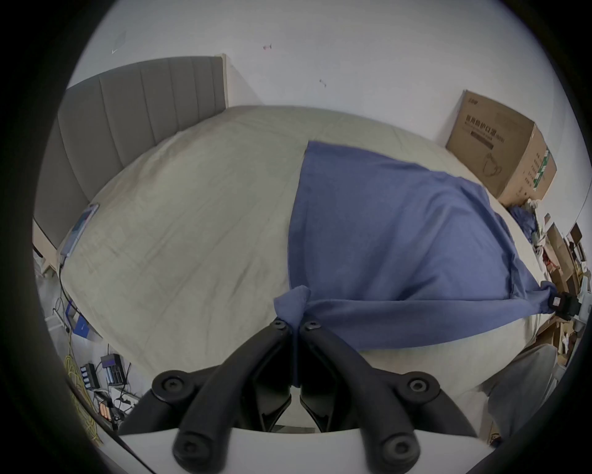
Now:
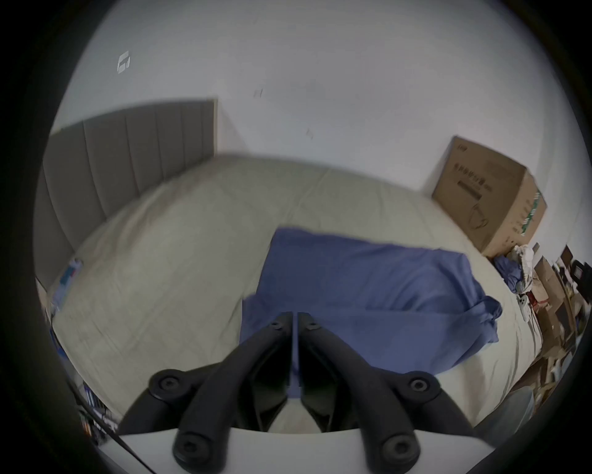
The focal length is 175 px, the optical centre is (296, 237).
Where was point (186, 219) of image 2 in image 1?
[212, 146]
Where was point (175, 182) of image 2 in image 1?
[192, 128]
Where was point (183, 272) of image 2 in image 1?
[217, 178]
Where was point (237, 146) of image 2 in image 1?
[248, 98]
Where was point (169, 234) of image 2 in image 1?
[196, 157]
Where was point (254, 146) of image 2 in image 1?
[266, 97]
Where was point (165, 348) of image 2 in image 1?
[197, 242]
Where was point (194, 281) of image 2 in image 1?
[230, 182]
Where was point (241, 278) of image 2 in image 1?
[281, 176]
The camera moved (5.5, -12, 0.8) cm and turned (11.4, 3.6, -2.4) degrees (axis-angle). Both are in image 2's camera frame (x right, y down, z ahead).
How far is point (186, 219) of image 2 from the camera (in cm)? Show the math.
Match in image 1: (212, 146)
Lens distortion: too large to triangulate
Depth ≈ 39.7 cm
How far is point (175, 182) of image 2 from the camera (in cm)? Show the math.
Match in image 1: (192, 128)
Lens distortion: too large to triangulate
Depth ≈ 57.0 cm
